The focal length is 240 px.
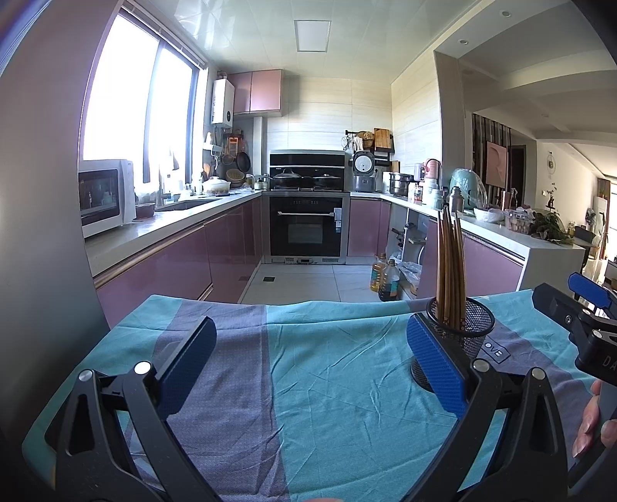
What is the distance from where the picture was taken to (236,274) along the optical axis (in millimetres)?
1606

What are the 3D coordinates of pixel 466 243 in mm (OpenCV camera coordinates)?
(744, -30, 957)

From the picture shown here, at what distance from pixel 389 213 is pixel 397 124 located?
4.086 feet

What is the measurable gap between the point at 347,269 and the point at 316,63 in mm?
2335

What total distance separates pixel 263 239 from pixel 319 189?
0.800 metres

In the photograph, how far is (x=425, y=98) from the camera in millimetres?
1674

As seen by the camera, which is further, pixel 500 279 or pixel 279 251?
pixel 279 251

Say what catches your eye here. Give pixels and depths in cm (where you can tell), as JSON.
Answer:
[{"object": "microwave", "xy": [106, 195]}, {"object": "oven", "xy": [307, 224], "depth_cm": 246.6}, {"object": "chopsticks", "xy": [449, 267], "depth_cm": 26.1}, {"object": "cup", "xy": [465, 340], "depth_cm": 19.3}]

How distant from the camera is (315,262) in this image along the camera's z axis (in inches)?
101.89

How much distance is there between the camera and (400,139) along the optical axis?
2.447 m

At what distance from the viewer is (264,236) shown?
8.137ft

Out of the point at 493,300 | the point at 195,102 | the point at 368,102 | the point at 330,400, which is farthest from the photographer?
the point at 368,102

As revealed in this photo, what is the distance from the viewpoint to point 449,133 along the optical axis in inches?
60.61

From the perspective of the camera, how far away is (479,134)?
266.5 cm

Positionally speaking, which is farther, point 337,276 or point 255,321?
point 337,276

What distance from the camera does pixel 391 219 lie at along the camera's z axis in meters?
2.203

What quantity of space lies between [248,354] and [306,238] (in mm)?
2241

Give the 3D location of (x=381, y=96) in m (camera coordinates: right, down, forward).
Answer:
(0.927, -1.996, 2.536)
